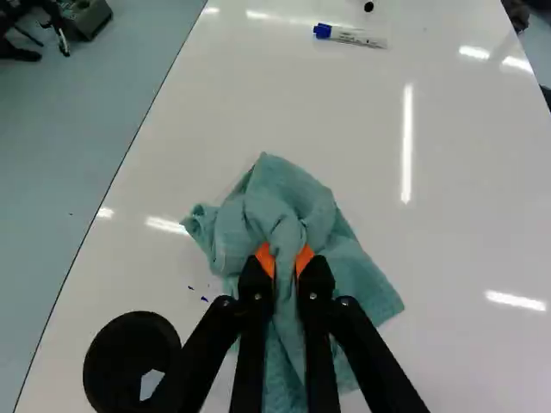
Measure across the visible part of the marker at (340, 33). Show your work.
True size ≈ 12.6 cm
Edge pixels: (313, 29), (386, 41)
Apparent size = √((386 − 313)² + (41 − 29)²) = 74 px
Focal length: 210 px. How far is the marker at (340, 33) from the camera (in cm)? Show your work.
Distance = focal length × true size / apparent size = 210 × 12.6 / 74 = 35.8 cm
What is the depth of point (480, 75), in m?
0.325
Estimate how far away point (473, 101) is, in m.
0.304
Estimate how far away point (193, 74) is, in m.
0.305
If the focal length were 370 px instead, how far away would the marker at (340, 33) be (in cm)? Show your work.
Distance = focal length × true size / apparent size = 370 × 12.6 / 74 = 63.0 cm
